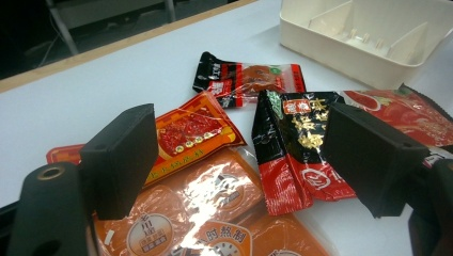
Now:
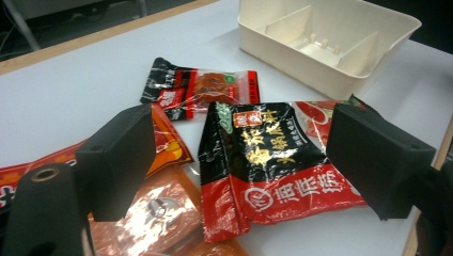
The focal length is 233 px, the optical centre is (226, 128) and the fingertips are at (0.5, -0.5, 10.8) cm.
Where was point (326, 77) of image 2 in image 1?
[373, 67]
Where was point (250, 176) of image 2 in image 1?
[304, 158]
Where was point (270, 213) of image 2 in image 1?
[331, 191]
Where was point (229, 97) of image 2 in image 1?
[277, 86]
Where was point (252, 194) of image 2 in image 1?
[308, 175]
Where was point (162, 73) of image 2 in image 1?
[209, 66]
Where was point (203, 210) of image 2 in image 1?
[263, 187]
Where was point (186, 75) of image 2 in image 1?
[232, 68]
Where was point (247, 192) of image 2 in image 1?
[304, 173]
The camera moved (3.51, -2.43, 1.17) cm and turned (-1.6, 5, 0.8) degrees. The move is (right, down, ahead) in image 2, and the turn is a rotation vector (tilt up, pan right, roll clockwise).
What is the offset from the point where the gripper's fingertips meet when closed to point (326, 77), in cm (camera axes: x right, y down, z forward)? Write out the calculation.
Same point in image 1: (373, 67)
Lens distortion: small, but the parallax is too slight for a reliable depth
Depth ≈ 31.2 cm
Right of the camera = (x - centre x) · depth / focal length = (326 - 226) · 31.2 / 233 = 13.4 cm
Down from the camera = (y - centre y) · depth / focal length = (77 - 128) · 31.2 / 233 = -6.8 cm
From the fingertips = (right, down, depth) - fingertips = (13.4, -6.8, 31.2) - (0.5, -0.5, 10.8) = (12.9, -6.3, 20.4) cm
Would closing now pinch that exact spot? no
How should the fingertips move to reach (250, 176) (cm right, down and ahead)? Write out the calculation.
Same point in image 1: (304, 158)
Lens distortion: small
Corrected for the turn = (304, 158) rotated by (1.6, -5, -0.8) degrees = (282, 150)
Parallax in x = 282 - 250 = 32 px
Pixels from centre = 282 - 226 = 56 px
Depth = (focal length · move right - pixels from centre · move ahead) / parallax = (233 · 3.51 - 56 · 1.17) / 32 = (817.83 - 65.52) / 32 = 752.31 / 32 = 23.5 cm
Right of the camera = (x - centre x) · depth / focal length = (250 - 226) · 23.5 / 233 = 2.4 cm
Down from the camera = (y - centre y) · depth / focal length = (176 - 128) · 23.5 / 233 = 4.8 cm
From the fingertips = (right, down, depth) - fingertips = (2.4, 4.8, 23.5) - (0.5, -0.5, 10.8) = (1.9, 5.3, 12.7) cm
Would closing now pinch that exact spot? no
